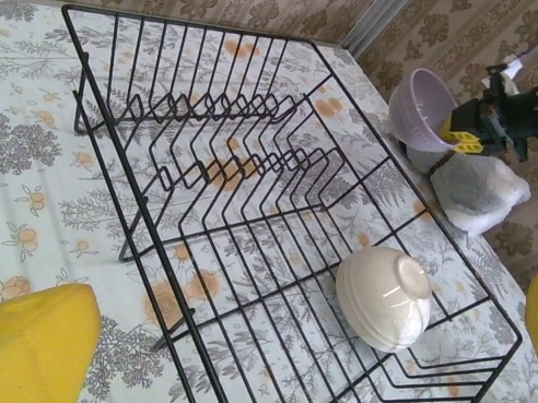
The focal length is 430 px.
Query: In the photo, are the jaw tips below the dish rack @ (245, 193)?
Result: yes
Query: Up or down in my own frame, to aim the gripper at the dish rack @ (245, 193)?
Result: down
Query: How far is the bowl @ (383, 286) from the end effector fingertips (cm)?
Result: 36.4
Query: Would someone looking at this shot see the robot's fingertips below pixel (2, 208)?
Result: yes
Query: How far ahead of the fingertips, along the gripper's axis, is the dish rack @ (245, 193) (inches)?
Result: 14.4
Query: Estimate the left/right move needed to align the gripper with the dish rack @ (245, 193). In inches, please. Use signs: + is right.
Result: -2.8
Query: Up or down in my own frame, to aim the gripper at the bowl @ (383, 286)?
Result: down
